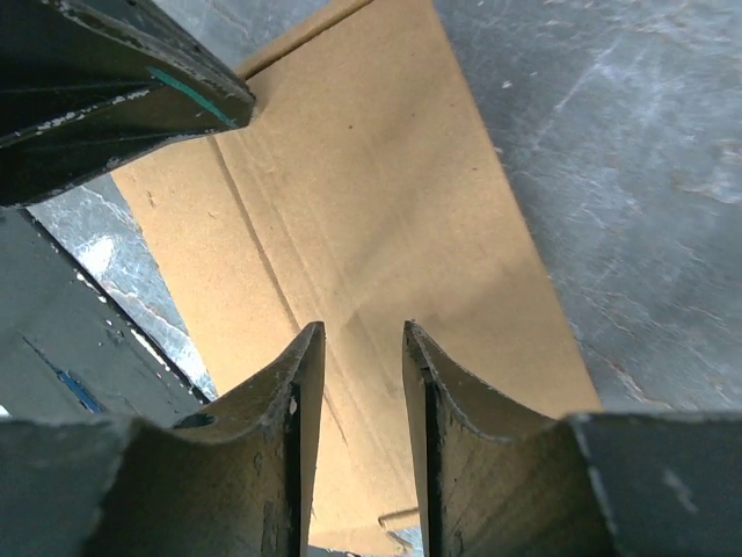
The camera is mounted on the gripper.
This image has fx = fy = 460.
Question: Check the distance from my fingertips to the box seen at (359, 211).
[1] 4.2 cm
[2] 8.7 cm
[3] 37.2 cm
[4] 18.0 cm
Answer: 1

